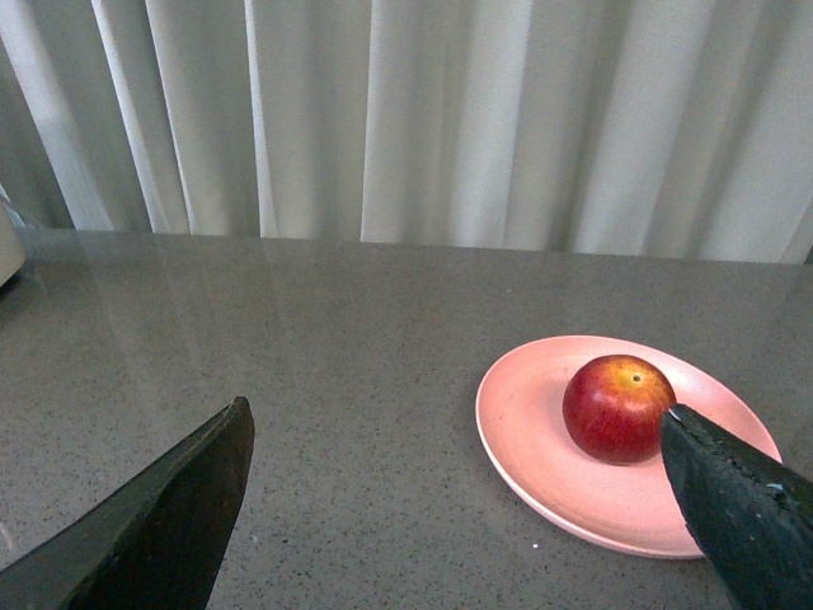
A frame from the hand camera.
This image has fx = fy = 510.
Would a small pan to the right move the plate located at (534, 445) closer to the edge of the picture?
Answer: No
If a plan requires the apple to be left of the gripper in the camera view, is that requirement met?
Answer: No
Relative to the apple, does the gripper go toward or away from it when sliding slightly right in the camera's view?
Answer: Toward
